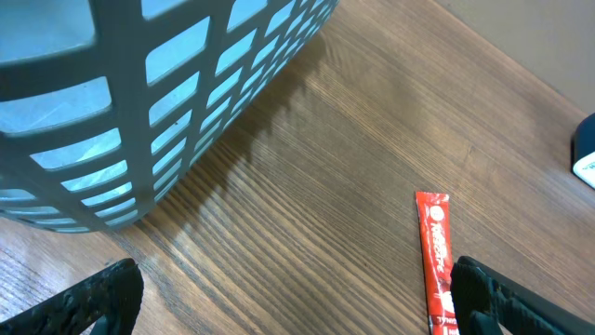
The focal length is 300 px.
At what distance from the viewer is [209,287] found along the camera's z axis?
21.0 cm

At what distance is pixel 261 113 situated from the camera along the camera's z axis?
0.293m

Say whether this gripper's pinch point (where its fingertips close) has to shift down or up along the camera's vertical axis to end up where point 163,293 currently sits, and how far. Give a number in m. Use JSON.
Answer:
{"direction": "down", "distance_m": 0.050}

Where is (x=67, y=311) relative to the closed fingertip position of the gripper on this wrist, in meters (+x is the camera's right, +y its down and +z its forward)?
(-0.049, -0.003, -0.031)

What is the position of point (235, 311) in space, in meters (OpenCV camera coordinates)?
(-0.044, 0.099, 0.208)

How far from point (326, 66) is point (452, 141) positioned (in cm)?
17.9

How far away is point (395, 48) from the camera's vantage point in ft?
1.384

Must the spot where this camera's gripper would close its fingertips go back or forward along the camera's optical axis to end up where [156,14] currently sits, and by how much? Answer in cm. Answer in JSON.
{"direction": "back", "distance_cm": 3.1}

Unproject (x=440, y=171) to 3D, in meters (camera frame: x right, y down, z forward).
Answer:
(0.159, 0.004, 0.338)

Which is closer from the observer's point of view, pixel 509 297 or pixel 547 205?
pixel 509 297

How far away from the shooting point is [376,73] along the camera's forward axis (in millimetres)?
381

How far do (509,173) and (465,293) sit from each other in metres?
0.368

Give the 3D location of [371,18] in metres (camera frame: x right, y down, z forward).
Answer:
(0.106, -0.219, 0.438)

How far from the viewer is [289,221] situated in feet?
0.825

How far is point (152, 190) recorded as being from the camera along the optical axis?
16.7 centimetres

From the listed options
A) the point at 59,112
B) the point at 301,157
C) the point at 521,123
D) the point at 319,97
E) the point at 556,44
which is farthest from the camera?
the point at 556,44

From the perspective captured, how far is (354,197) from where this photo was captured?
0.930 feet

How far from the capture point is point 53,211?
0.383 feet

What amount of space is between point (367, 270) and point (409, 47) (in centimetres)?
33.3

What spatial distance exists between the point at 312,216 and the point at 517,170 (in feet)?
0.985

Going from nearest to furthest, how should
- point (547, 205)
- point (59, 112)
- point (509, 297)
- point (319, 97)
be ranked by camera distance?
point (509, 297) → point (59, 112) → point (319, 97) → point (547, 205)

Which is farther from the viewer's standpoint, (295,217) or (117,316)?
(295,217)

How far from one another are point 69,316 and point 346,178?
0.810 feet

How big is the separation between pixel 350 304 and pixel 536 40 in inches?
21.53

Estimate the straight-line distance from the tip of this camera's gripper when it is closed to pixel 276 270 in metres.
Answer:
0.143

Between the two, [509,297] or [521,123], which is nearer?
[509,297]

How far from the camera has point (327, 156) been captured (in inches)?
11.61
